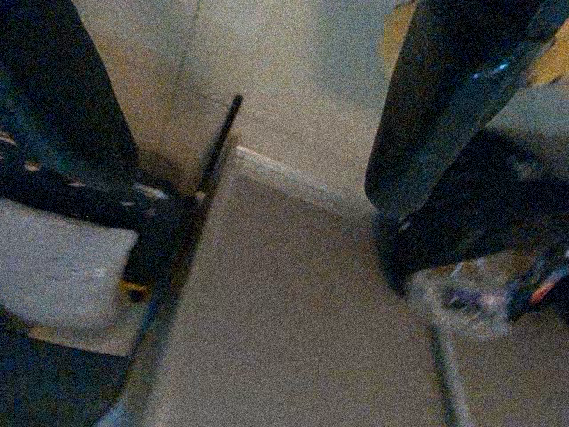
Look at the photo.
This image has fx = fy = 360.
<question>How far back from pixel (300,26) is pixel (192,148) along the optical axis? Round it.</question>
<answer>10 inches.</answer>
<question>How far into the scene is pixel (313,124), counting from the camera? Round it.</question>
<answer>36 inches.</answer>
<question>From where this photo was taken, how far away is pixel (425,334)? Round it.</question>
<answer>36 inches.</answer>
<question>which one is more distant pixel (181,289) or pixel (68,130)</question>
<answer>Pixel (181,289).</answer>
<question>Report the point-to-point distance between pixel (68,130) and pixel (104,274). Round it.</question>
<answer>27 inches.</answer>
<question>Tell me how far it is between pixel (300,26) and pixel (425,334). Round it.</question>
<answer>31 inches.</answer>
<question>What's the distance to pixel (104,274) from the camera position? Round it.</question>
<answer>27 inches.</answer>
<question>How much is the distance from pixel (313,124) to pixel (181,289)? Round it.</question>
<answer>20 inches.</answer>
